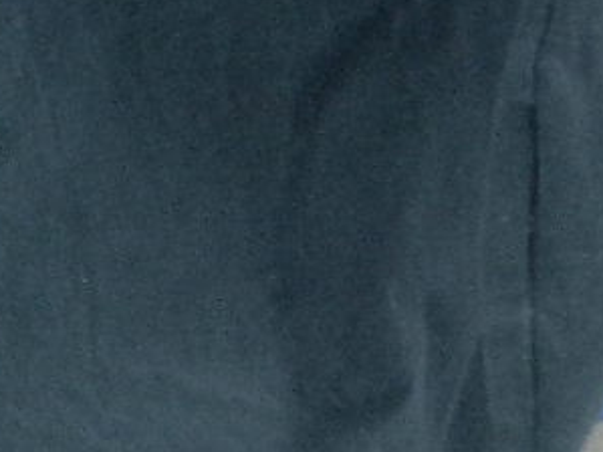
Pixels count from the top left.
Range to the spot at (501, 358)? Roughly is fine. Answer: I'd say 22 centimeters.
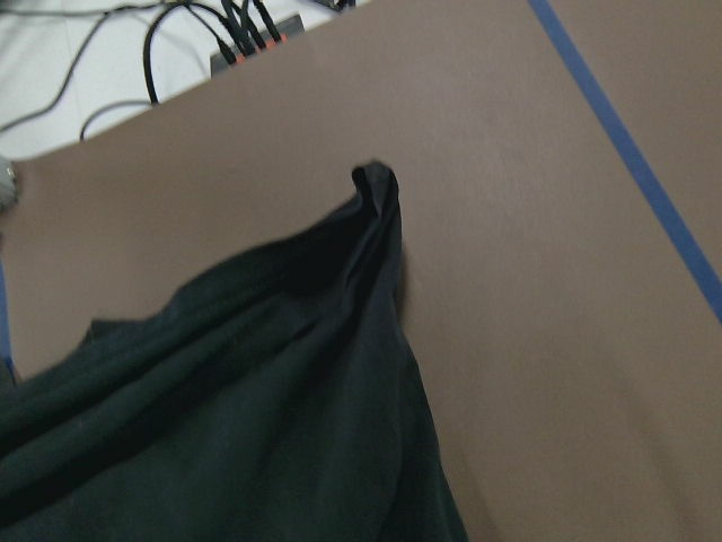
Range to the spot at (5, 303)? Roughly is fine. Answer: I'd say 32 centimeters.
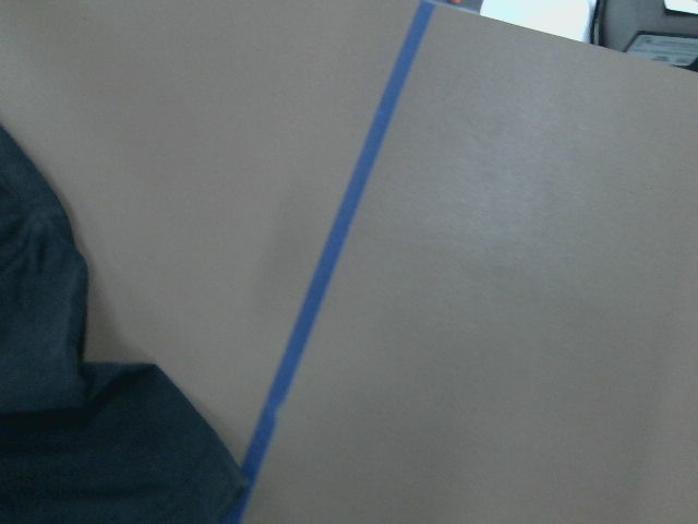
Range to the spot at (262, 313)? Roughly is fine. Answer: I'd say 29 centimeters.
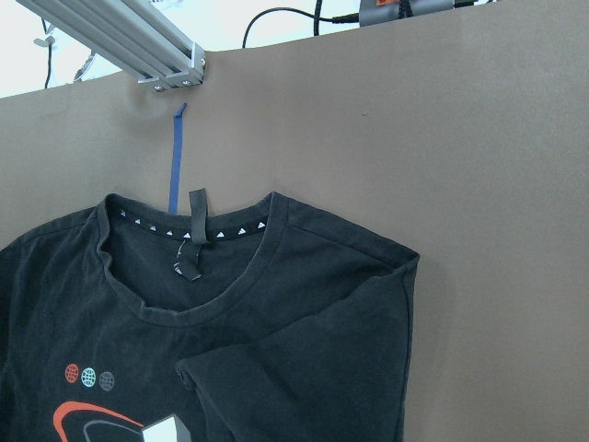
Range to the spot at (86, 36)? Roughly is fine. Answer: I'd say 34 centimeters.
